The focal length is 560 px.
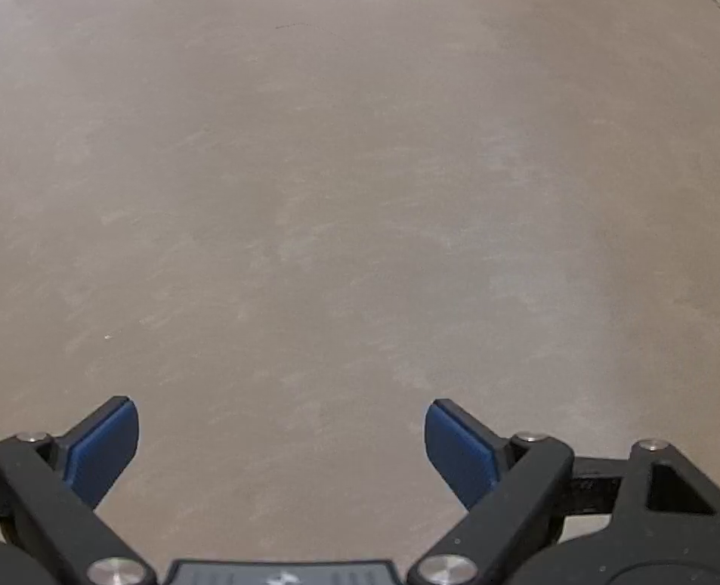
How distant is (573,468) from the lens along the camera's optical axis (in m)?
0.093

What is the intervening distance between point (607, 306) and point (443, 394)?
8.3 cm

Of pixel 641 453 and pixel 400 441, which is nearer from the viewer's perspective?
pixel 641 453

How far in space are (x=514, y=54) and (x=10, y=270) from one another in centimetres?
27.9

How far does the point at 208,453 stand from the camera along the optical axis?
21.1 centimetres

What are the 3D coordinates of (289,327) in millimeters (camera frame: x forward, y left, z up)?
(227, 28, -14)

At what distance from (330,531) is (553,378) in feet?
0.353

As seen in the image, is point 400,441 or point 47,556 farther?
point 400,441

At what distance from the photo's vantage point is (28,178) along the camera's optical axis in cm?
25.0

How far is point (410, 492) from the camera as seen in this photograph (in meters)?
0.208

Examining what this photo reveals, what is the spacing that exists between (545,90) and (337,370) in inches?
6.86

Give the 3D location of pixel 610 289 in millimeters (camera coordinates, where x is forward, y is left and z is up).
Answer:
(232, -112, 1)

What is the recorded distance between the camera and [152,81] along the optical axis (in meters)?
0.267

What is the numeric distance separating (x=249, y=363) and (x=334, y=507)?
67 mm

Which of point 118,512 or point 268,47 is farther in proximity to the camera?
point 268,47

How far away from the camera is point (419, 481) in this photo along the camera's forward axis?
0.209m

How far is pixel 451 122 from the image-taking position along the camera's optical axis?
0.257m

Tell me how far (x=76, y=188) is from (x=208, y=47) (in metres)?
0.103

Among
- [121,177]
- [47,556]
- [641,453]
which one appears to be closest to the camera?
[47,556]

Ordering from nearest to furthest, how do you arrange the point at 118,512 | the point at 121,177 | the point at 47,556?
1. the point at 47,556
2. the point at 118,512
3. the point at 121,177

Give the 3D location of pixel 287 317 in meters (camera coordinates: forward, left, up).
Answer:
(0.228, 0.030, -0.010)

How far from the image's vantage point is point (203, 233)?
0.240 metres

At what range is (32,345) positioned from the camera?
0.733 ft
